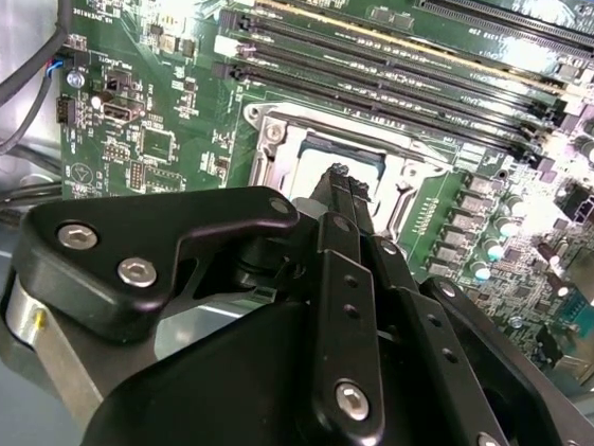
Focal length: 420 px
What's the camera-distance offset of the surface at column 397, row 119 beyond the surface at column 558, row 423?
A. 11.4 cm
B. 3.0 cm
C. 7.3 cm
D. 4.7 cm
A
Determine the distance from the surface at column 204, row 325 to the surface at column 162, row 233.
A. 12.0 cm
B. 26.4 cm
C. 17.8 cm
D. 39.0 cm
C
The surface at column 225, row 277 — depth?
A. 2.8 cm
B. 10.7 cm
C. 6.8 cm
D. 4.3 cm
B
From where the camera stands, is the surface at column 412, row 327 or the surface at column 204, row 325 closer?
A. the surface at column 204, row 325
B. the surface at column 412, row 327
B
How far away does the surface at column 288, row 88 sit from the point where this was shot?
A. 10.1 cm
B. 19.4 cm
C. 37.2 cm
B
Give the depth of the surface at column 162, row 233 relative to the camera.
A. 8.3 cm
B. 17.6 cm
A
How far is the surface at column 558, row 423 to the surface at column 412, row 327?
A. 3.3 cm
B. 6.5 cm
A
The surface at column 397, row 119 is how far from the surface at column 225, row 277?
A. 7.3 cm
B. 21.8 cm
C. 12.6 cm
C
